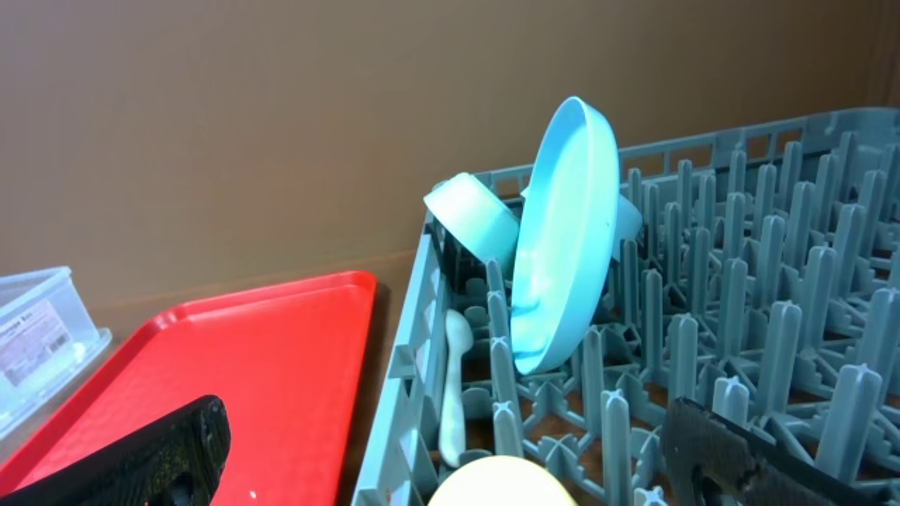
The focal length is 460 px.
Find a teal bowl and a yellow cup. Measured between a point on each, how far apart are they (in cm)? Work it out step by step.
Teal bowl: at (471, 218), depth ≈ 39.6 cm
Yellow cup: at (491, 482), depth ≈ 19.1 cm
Difference in the image plane ≈ 12.6 cm
Depth difference = 39.6 - 19.1 = 20.5 cm
Total distance = √(difference in the image plane² + depth difference²) = √(12.6² + 20.5²) = 24.1 cm
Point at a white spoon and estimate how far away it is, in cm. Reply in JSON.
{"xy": [453, 380], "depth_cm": 33.0}
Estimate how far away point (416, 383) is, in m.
0.260
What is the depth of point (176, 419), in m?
0.078
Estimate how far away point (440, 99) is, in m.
0.555
